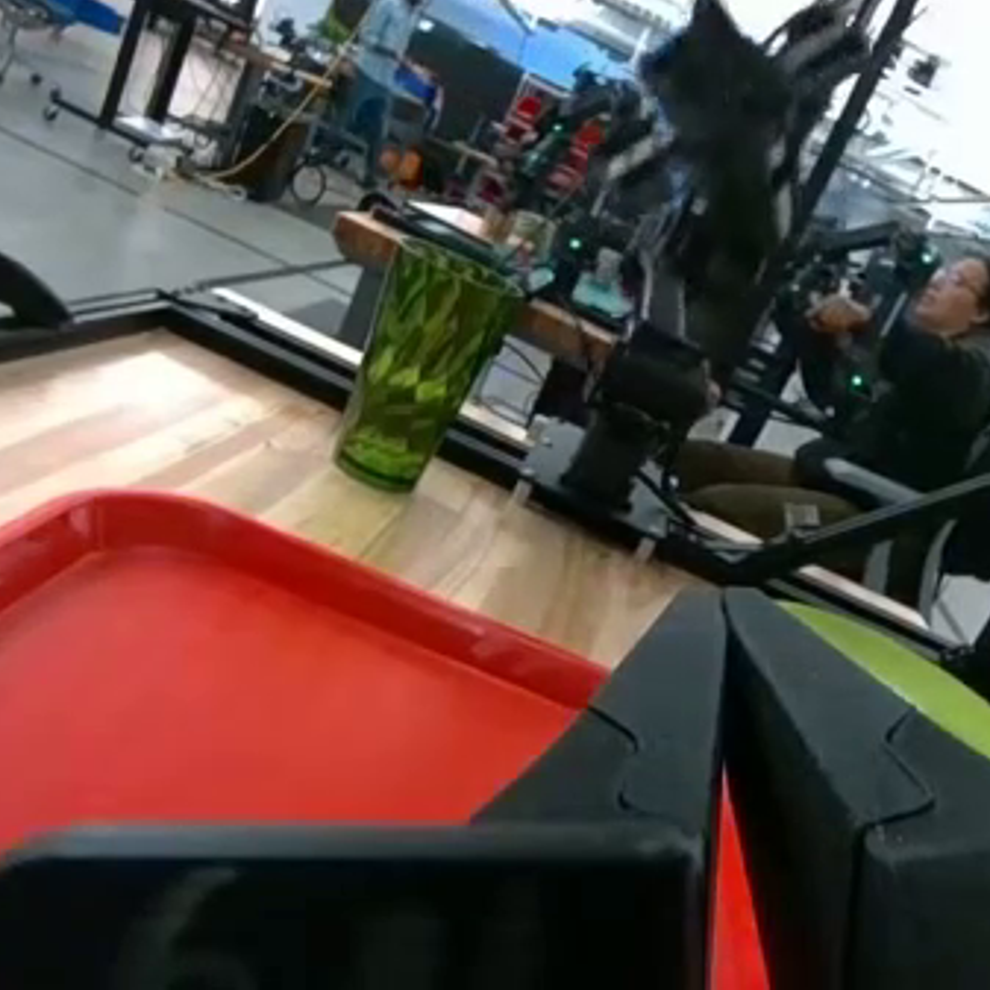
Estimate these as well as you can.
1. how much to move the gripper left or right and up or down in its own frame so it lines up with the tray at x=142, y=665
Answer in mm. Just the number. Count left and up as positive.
[211, -148]
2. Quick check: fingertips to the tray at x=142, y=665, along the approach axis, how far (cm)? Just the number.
23.2
